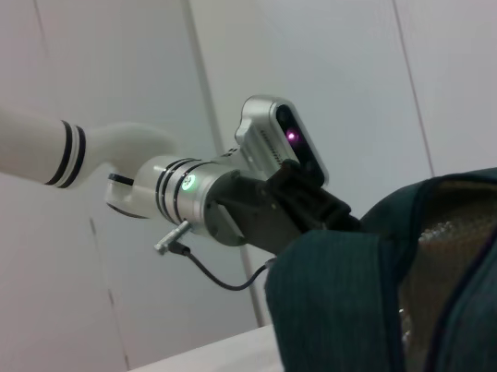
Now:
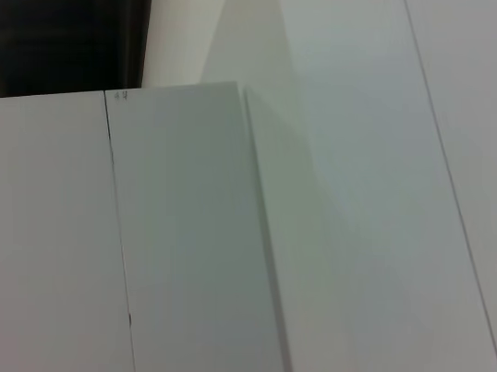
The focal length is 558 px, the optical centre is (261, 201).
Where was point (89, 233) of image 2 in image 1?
[18, 56]
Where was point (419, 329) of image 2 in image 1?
[354, 104]
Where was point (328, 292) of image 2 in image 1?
[268, 94]
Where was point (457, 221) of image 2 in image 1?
out of view
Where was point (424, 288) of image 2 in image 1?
[359, 67]
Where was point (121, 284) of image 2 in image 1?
[60, 108]
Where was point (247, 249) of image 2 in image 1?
[183, 69]
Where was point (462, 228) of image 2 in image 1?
[395, 2]
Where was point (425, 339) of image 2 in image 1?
[358, 112]
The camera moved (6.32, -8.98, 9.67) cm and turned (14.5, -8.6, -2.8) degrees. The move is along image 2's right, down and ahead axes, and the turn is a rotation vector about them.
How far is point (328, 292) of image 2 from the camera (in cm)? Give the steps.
In image 1: (268, 94)
Lens distortion: small
Without the rotation = (268, 94) rotated by (-14.5, 8.6, 2.8) degrees = (354, 239)
Shift in y = 239 - 292 = -53 px
Pixels from centre = 239 - 201 = 38 px
Depth = (focal length · move down - pixels from centre · move ahead) / shift = (558 · (-8.98) - 38 · 9.67) / (-53) = (-5010.84 - 367.46) / (-53) = -5378.3 / (-53) = 101.5 cm
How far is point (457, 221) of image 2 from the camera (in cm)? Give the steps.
In image 1: out of view, so can't triangulate
Depth by eye ≈ 64.0 cm
